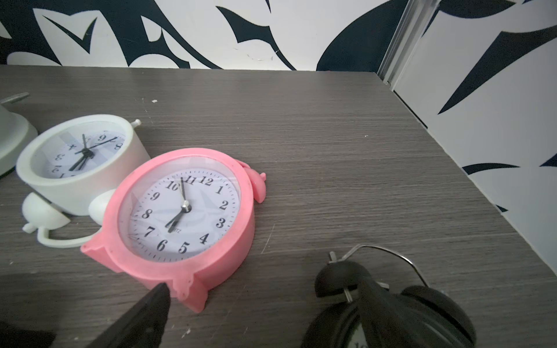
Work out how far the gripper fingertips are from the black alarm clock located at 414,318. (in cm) Approximately 5.7 cm.
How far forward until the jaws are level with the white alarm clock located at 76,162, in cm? Approximately 10.0 cm.
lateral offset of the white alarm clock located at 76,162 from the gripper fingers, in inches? 7.0 in left.
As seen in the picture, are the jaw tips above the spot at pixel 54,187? No.
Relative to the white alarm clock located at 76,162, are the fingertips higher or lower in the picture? Lower.
